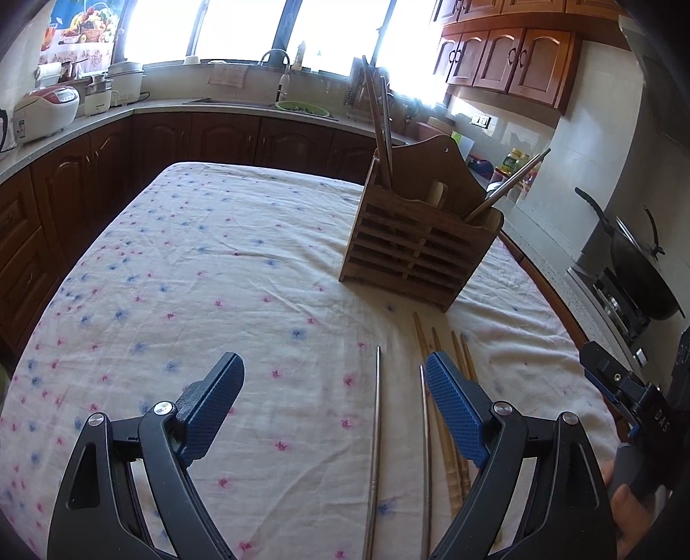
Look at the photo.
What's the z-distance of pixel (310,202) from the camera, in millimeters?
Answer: 435
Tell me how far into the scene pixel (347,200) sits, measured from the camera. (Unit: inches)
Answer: 18.7
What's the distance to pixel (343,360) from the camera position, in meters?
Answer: 0.221
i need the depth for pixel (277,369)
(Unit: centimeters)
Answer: 19.8
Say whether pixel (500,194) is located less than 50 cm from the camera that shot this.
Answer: Yes
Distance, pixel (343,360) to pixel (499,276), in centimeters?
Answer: 37.3
